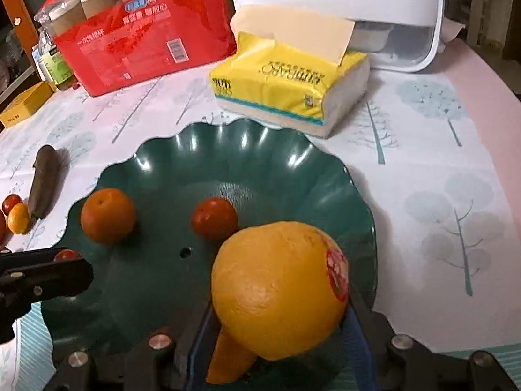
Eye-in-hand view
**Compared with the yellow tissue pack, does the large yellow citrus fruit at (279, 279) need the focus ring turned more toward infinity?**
no

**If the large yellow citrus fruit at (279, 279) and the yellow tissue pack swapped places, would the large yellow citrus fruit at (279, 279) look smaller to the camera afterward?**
yes

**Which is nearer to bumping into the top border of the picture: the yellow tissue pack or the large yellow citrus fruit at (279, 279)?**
the yellow tissue pack

